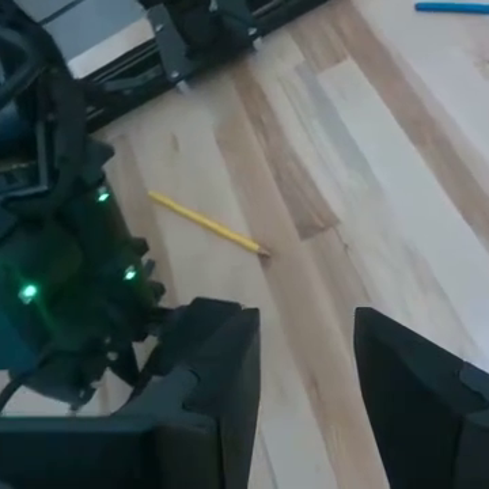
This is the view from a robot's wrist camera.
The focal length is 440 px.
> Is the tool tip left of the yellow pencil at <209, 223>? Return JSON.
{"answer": false}
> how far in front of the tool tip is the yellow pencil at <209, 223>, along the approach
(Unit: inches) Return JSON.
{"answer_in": 13.0}
